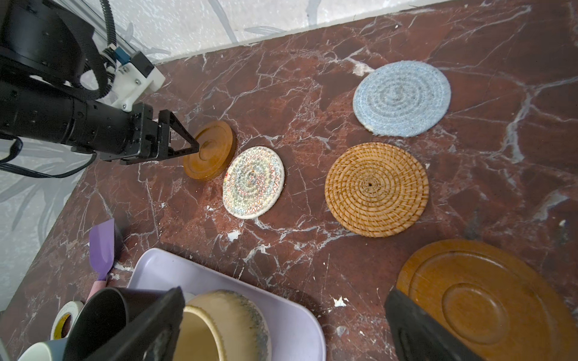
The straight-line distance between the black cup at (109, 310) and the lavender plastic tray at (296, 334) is 20.3cm.
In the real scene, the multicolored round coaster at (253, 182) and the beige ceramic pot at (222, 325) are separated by 17.4cm, point to point.
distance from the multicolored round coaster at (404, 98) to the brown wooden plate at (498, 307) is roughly 21.0cm
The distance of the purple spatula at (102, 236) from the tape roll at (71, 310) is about 12.3cm.
